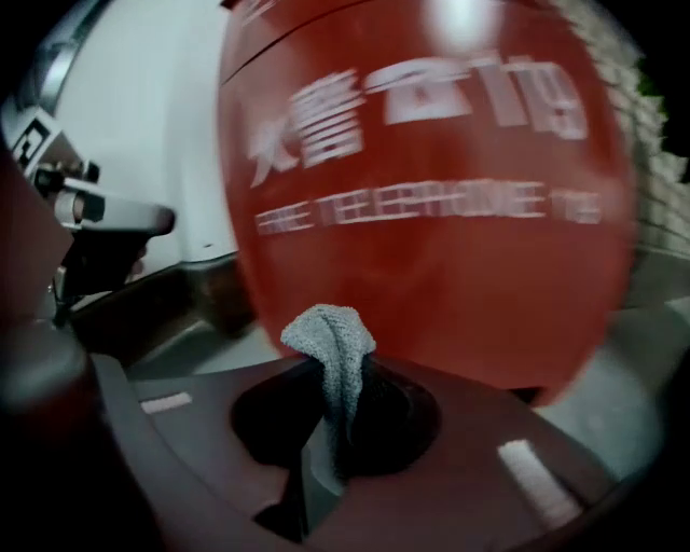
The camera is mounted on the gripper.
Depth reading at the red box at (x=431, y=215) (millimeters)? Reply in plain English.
About 73 mm from the camera.
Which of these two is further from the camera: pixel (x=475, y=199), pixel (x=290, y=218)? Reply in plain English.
Pixel (x=290, y=218) sits farther back.
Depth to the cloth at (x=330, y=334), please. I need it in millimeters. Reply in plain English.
94 mm or so.
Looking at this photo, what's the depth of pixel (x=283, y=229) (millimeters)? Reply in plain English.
113 mm or so.
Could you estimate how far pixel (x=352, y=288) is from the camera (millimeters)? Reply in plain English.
About 106 mm.
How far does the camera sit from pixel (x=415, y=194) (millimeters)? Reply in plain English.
I'd estimate 73 mm.
